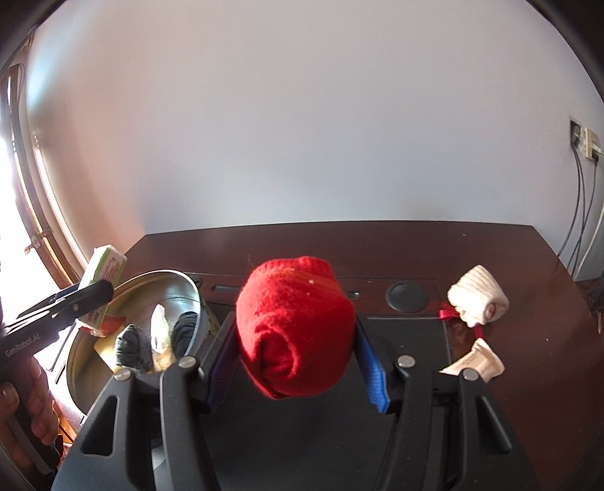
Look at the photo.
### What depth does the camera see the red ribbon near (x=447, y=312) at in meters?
0.239 m

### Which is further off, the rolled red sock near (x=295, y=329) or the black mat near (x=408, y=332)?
the black mat

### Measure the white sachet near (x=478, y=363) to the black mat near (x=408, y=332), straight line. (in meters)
0.095 m

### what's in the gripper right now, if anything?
It's holding a red rolled-up fabric bundle that looks like a sock.

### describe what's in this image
A gripper view of a dark wooden desk against a plain wall, with a red rolled fabric bundle up front, a metal bowl of items and another hand-held gripper on the left, and cream fabric rolls on the right.

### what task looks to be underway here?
It looks like rolled fabric items and other things are being picked up and sorted, probably into or out of the metal bowl.

